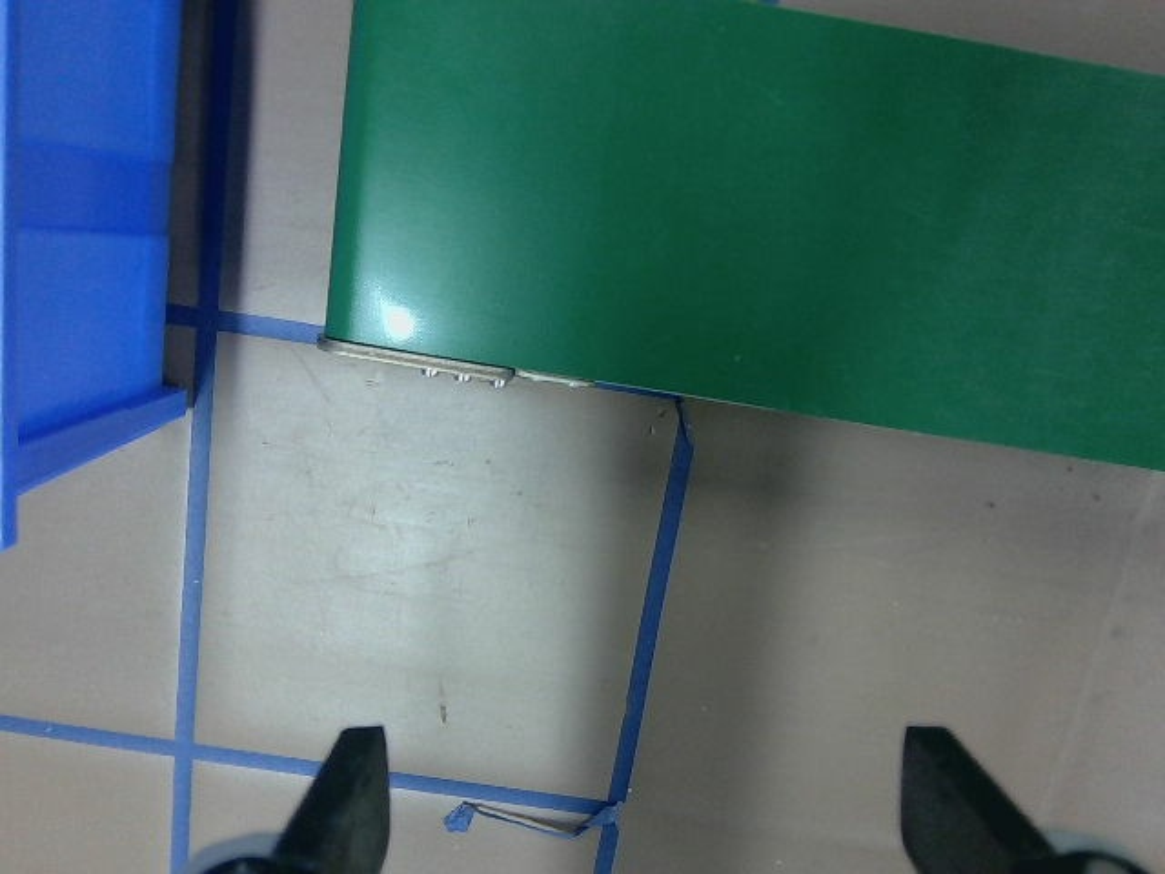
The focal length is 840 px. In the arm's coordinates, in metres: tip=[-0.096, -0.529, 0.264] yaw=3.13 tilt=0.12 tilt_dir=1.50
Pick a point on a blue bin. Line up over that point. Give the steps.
Blue bin: pixel (82, 239)
Where the gripper would land: (615, 436)
Offset right in the picture ~ -0.208 m
Offset up in the picture ~ 0.098 m
Picture right, in the arm's axes = (cos(yaw), sin(yaw)) = (cos(3.13), sin(3.13)) = (-1.000, 0.012)
Picture up, in the arm's axes = (-sin(yaw), cos(yaw)) = (-0.012, -1.000)
Move = offset right * picture right + offset up * picture up = -0.208 * (-1.000, 0.012) + 0.098 * (-0.012, -1.000) = (0.207, -0.100) m
Goal = tip + move = (-0.096, -0.529) + (0.207, -0.100) = (0.111, -0.629) m
Distance to move = sqrt(0.207**2 + (-0.100)**2) = 0.230 m
Lined up before moving (within 0.02 m)? 0.230 >= 0.02, so no
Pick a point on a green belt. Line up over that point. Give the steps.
Green belt: pixel (767, 199)
Where the gripper would land: (615, 436)
Offset right in the picture ~ 0.057 m
Offset up in the picture ~ 0.111 m
Picture right, in the arm's axes = (cos(yaw), sin(yaw)) = (cos(3.13), sin(3.13)) = (-1.000, 0.012)
Picture up, in the arm's axes = (-sin(yaw), cos(yaw)) = (-0.012, -1.000)
Move = offset right * picture right + offset up * picture up = 0.057 * (-1.000, 0.012) + 0.111 * (-0.012, -1.000) = (-0.058, -0.110) m
Goal = tip + move = (-0.096, -0.529) + (-0.058, -0.110) = (-0.154, -0.639) m
Distance to move = sqrt((-0.058)**2 + (-0.110)**2) = 0.124 m
Lined up before moving (within 0.02 m)? 0.124 >= 0.02, so no
